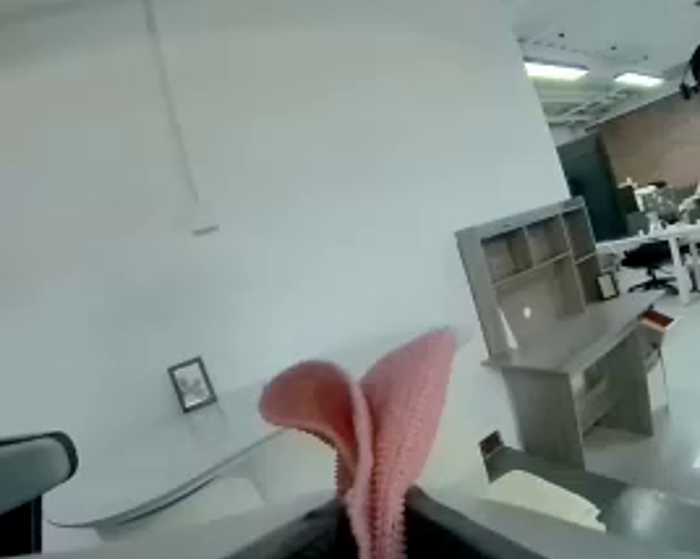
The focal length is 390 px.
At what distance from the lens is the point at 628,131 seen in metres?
4.836

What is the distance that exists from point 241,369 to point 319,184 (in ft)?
2.446

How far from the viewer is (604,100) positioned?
4.761 meters

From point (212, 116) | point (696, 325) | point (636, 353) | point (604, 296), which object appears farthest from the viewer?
point (696, 325)

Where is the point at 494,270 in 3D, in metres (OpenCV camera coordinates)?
(0.690, -0.046, 1.800)

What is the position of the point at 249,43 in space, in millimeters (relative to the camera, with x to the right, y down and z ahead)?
(-414, -950, 1445)

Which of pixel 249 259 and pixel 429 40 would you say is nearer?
pixel 249 259

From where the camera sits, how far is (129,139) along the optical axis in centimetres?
123.4

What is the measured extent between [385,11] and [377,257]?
1259mm

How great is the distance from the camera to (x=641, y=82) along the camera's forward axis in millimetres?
4091

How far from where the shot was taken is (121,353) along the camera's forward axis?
3.801ft

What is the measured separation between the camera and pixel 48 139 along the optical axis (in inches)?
44.16

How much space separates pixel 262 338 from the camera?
135.0 cm

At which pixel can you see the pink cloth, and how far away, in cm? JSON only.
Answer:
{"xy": [372, 510], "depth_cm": 9.5}

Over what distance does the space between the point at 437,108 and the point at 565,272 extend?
1105 mm

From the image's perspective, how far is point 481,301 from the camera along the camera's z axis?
1.709 meters

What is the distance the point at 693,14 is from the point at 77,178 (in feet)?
17.976

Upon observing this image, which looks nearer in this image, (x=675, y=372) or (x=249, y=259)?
(x=249, y=259)
